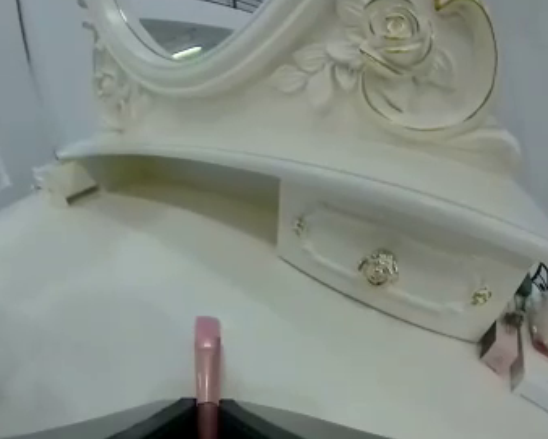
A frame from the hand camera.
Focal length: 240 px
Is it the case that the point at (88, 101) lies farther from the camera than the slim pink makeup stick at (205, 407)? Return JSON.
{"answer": true}
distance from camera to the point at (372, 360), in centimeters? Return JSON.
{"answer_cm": 13.4}
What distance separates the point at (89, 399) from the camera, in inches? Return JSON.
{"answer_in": 3.6}
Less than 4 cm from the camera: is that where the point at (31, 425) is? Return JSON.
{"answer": false}
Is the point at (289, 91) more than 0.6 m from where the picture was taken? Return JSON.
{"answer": false}
